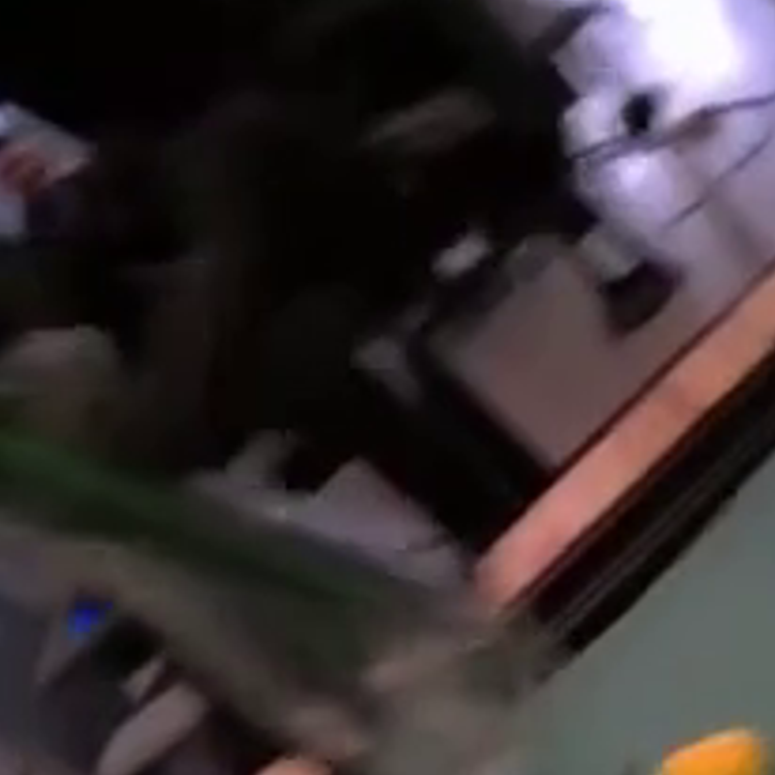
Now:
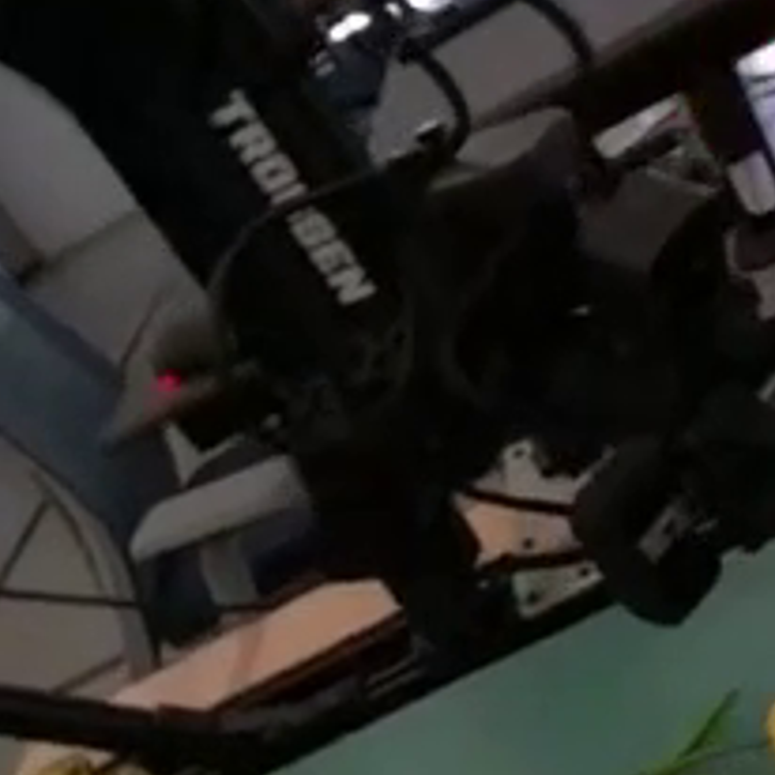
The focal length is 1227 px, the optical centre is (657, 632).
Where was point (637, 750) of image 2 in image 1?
out of view
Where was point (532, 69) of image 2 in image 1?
hidden
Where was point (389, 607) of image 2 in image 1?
[319, 774]
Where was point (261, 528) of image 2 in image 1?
[220, 727]
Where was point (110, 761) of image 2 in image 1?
out of view
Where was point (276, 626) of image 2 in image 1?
out of view
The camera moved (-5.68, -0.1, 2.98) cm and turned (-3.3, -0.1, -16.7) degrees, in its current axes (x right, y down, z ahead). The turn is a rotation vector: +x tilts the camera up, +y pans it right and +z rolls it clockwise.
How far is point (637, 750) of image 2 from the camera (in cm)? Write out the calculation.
Match in image 1: out of view, so can't triangulate
Depth ~ 54.0 cm
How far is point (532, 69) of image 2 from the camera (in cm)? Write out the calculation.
Match in image 1: hidden, so can't triangulate
Depth ~ 98.7 cm
